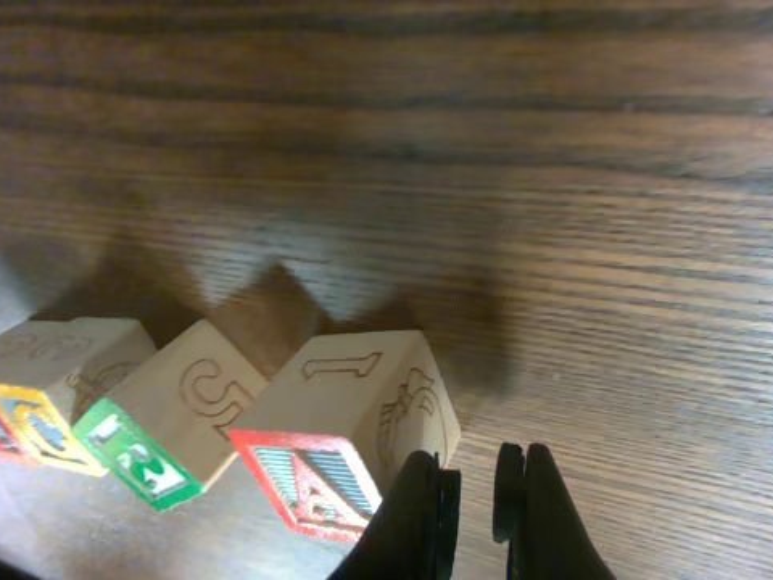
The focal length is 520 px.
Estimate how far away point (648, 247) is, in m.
0.08
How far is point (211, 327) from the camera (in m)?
0.13
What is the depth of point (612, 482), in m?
0.11
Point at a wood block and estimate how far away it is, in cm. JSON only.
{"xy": [24, 384], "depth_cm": 12.8}
